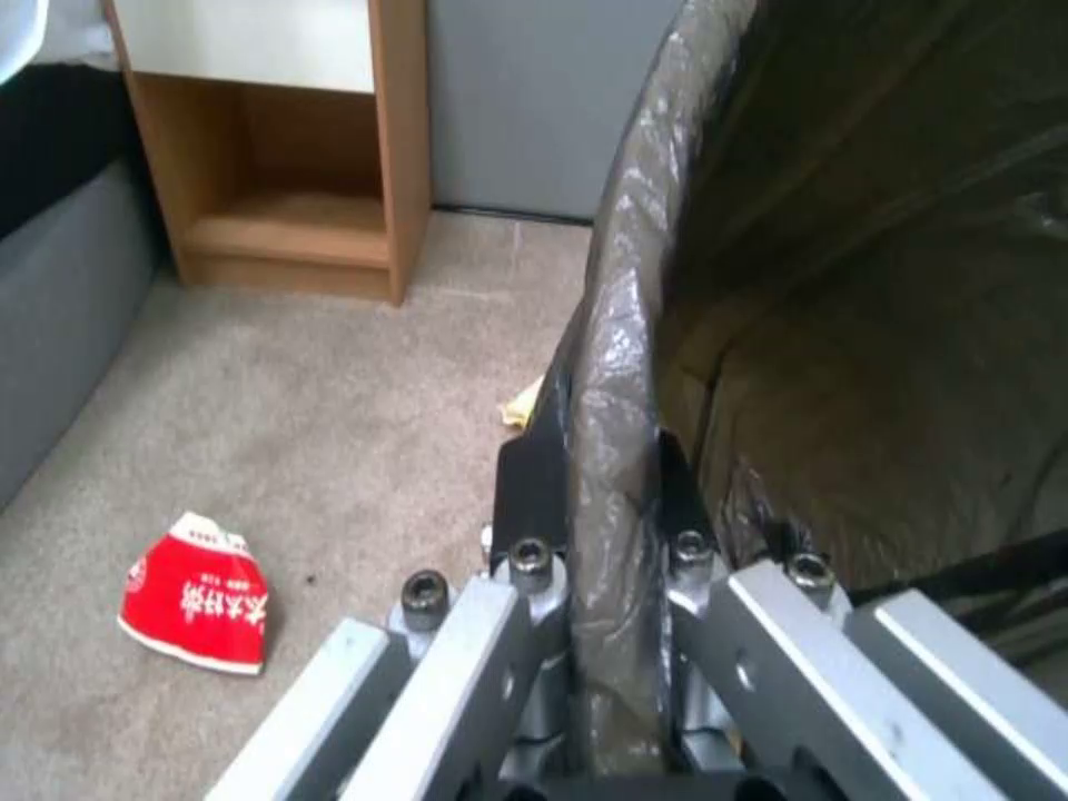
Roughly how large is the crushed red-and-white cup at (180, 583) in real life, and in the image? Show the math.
Real span ≈ 14.9 cm
Endpoints: (132, 566), (266, 614)
Apparent span = √((266 - 132)² + (614 - 566)²) = 142 px
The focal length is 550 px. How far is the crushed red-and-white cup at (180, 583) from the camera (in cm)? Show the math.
Depth = focal length × real span / apparent span = 550 × 14.9 / 142 = 57.7 cm
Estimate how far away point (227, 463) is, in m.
0.72
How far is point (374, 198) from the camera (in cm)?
110.9
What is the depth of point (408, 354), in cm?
89.4
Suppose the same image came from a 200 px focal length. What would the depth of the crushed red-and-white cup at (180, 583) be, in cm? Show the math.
Depth = focal length × real span / apparent span = 200 × 14.9 / 142 = 21.0 cm
